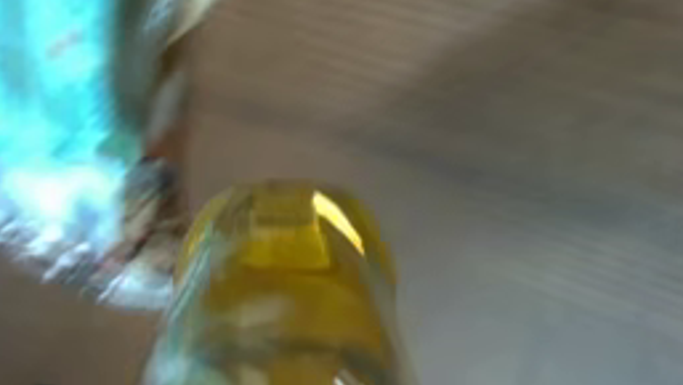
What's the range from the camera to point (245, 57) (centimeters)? That's 29.5 centimeters.
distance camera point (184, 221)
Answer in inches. It's about 13.1 inches away.
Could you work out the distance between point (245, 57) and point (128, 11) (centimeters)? My estimate is 4.4 centimeters.
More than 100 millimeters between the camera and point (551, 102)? Yes.
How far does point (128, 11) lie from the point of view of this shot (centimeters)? That's 27.1 centimeters.
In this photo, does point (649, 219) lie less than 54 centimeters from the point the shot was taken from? Yes.
